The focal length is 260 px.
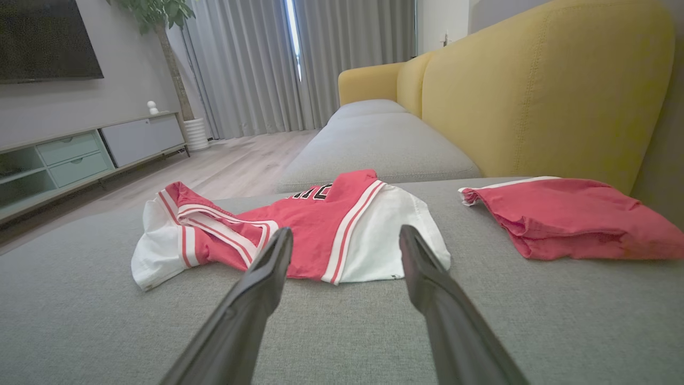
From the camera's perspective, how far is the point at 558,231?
24.8cm

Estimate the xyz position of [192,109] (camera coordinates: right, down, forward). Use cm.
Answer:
(-194.1, -134.4, 336.7)

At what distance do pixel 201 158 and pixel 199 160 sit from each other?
0.365 feet

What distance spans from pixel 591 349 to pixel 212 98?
14.309 ft

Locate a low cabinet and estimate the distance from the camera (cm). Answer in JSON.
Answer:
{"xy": [80, 154], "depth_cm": 177.0}

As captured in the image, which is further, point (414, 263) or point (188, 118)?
point (188, 118)

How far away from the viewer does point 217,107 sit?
145.75 inches

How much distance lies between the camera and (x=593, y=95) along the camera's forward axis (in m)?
0.49

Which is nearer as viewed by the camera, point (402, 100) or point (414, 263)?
point (414, 263)

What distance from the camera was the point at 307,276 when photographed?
25.6 cm

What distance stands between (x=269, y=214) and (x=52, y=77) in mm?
2680

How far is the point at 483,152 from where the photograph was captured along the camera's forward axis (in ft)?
2.23

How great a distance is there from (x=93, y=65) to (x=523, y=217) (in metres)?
3.18

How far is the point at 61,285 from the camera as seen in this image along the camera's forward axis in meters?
0.30

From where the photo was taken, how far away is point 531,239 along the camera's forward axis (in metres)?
0.26

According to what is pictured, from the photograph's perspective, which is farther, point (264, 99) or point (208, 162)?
point (264, 99)

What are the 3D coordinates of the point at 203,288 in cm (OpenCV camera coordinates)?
(-14.2, 7.6, 26.7)

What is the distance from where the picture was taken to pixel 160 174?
2361mm
